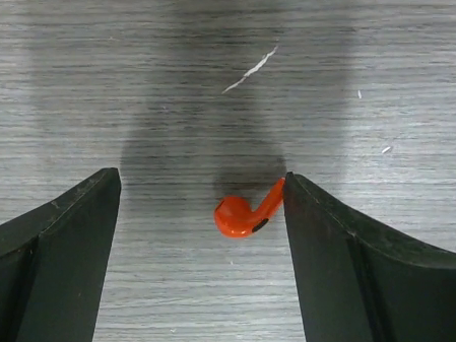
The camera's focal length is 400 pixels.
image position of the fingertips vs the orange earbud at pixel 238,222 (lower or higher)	Higher
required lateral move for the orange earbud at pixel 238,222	Right
